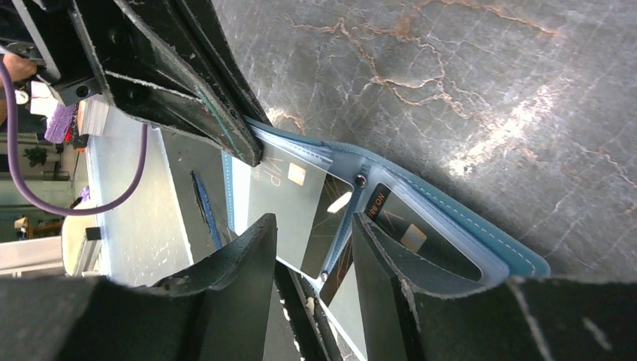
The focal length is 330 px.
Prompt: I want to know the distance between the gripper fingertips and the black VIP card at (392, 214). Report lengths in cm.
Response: 3.5

